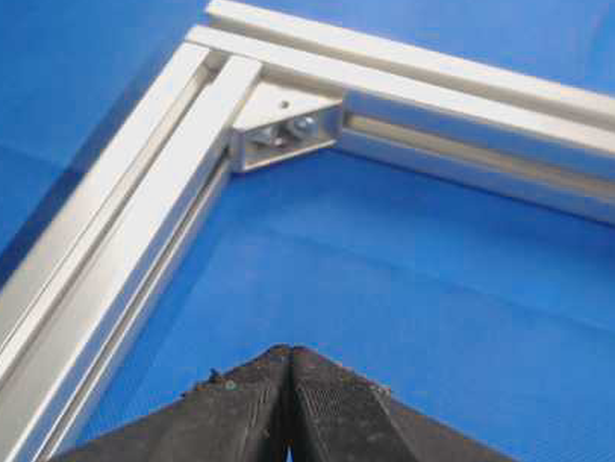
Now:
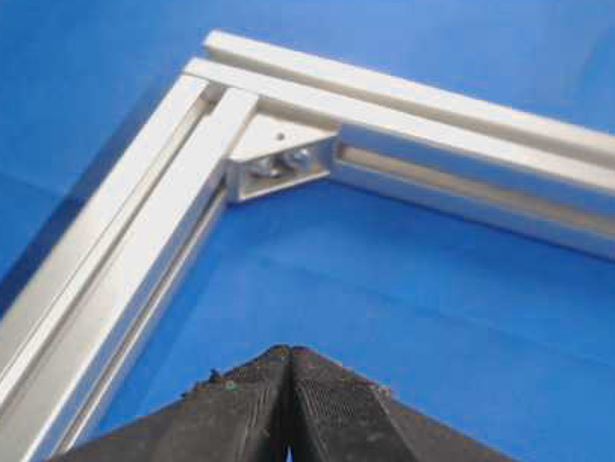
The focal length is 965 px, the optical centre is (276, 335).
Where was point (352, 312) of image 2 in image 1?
[354, 283]
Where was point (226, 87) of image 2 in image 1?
[228, 54]
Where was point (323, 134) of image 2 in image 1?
[327, 101]
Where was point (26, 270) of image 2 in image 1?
[26, 243]
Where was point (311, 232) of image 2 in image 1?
[313, 202]
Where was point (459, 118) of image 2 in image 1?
[463, 84]
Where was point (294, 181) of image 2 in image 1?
[300, 150]
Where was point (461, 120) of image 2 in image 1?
[464, 86]
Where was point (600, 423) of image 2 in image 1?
[605, 392]
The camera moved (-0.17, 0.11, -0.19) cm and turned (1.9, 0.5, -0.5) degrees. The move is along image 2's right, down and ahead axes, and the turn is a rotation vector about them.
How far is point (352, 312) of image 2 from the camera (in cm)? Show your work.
In image 1: (354, 283)
Lens distortion: small
Without the rotation = (354, 283) rotated by (-1.9, -0.5, 0.5) degrees = (346, 316)
Disparity in x = 346 - 352 = -6 px, too small to triangulate
Depth ≈ 29.2 cm
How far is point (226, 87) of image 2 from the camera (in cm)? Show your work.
In image 1: (228, 54)
Lens distortion: small
Without the rotation = (228, 54) rotated by (-1.9, -0.5, 0.5) degrees = (222, 88)
Disparity in x = 222 - 226 = -4 px, too small to triangulate
Depth ≈ 32.6 cm
